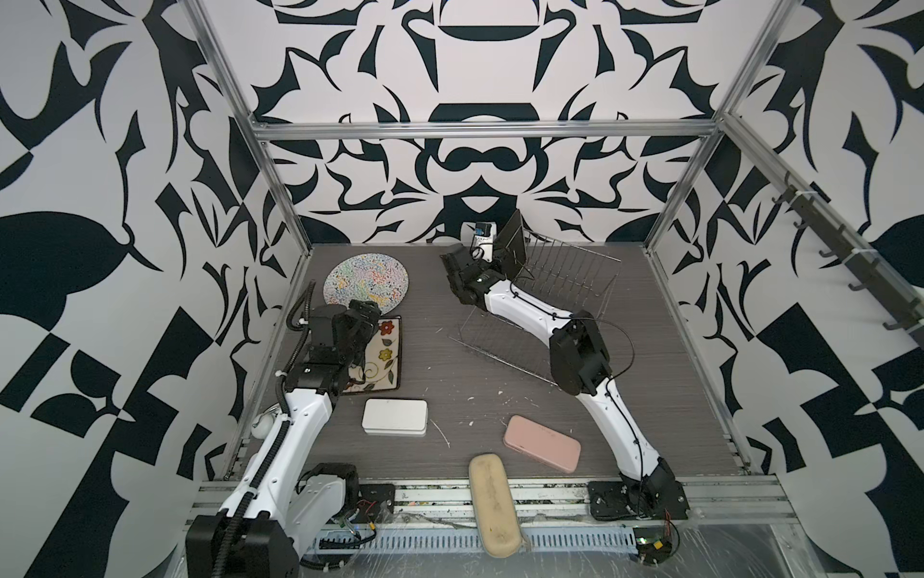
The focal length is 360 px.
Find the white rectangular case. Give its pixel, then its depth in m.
(382, 417), 0.817 m
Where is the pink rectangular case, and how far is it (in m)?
(560, 450), 0.802 m
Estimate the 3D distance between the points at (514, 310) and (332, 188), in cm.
74.1
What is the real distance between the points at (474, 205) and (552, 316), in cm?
61.7
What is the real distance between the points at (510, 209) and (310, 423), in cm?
86.3
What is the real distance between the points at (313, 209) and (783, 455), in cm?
136.6
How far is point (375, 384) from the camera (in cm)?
88.9
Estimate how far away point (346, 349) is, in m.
0.667
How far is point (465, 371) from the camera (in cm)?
94.6
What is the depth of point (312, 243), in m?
1.294
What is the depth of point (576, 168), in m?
1.083
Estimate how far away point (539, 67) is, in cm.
86.2
